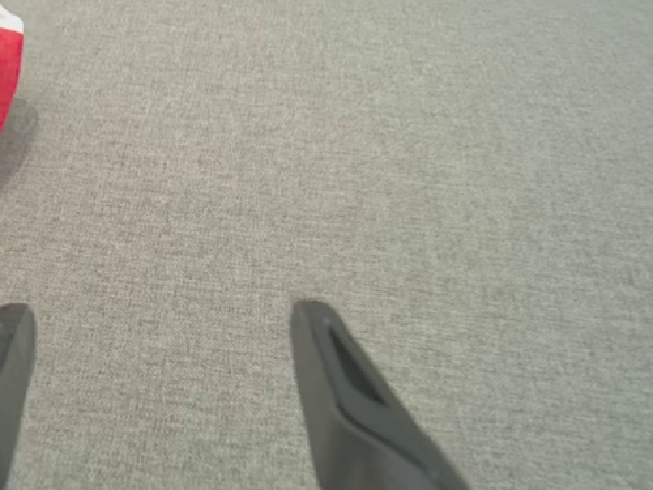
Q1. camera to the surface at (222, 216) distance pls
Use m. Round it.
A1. Roughly 0.21 m from the viewpoint.

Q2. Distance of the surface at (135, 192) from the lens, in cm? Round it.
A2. Its depth is about 21 cm.

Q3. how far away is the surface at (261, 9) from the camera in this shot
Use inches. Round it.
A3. It's roughly 13 in from the lens.

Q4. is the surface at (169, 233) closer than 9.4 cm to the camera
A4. nope

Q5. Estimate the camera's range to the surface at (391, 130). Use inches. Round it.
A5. Roughly 10 in.

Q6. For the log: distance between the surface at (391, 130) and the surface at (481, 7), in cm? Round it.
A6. They're about 14 cm apart.

